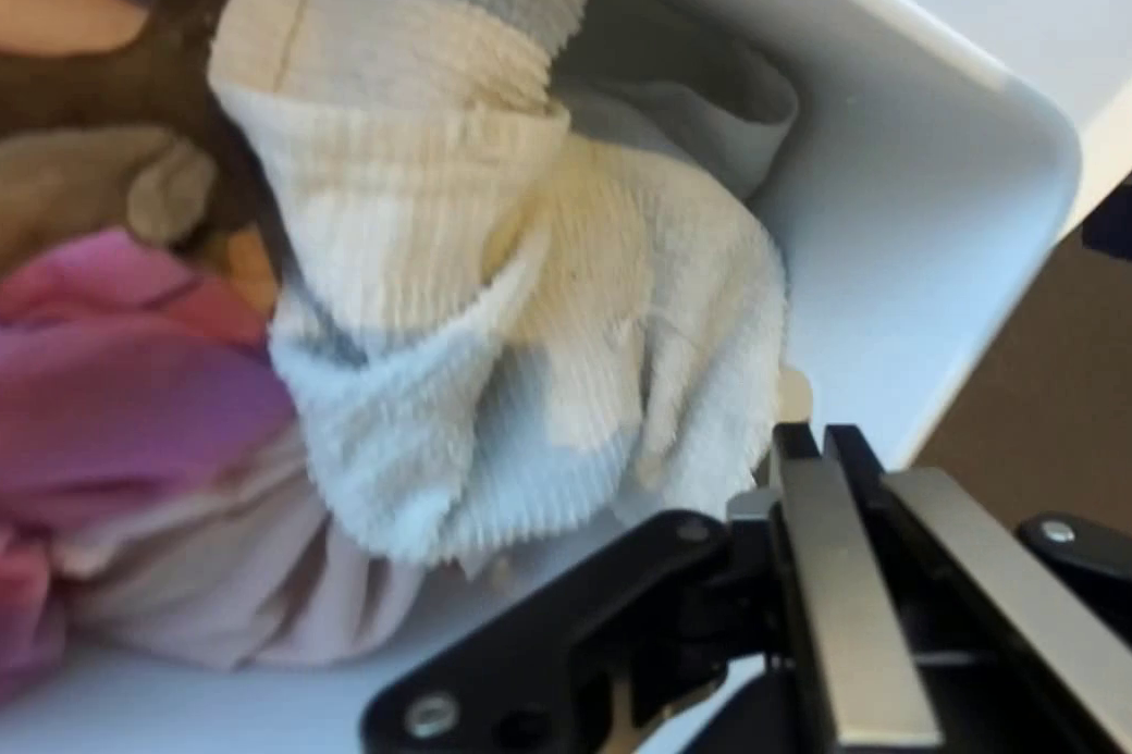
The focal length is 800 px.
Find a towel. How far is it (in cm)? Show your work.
Position in the image: (530, 320)
Edges: (283, 286), (727, 187)
Size in the image = √((727 − 283)² + (286 − 187)²) = 455 px
Real size ≈ 13.8 cm
Depth = focal length × real size ÷ size in the image = 800 × 13.8 ÷ 455 = 24.3 cm
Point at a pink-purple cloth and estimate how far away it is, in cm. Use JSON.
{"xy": [134, 398], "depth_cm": 21.4}
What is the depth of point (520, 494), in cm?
24.3
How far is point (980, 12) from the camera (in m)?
0.336
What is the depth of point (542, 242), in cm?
22.6
